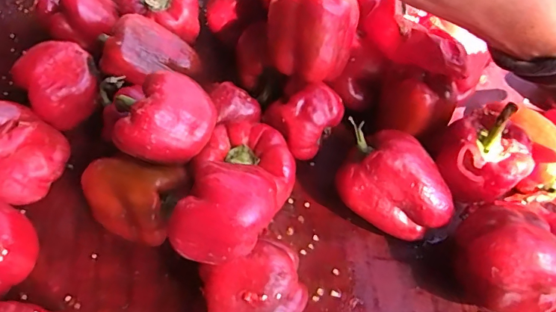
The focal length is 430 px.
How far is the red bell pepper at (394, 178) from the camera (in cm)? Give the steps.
Endpoints: (336, 173), (454, 208)
Real size ≈ 11.4 cm
Size in pixels = sqrt((454 - 336)^2 + (208 - 173)^2) = 123 px
Depth = focal length * real size / size in pixels = 430 * 11.4 / 123 = 39.9 cm
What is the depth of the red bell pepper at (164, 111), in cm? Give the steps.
Endpoints: (190, 77), (135, 157)
Real size ≈ 8.0 cm
Size in pixels = sqrt((190 - 135)^2 + (157 - 77)^2) = 97 px
Depth = focal length * real size / size in pixels = 430 * 8.0 / 97 = 35.5 cm
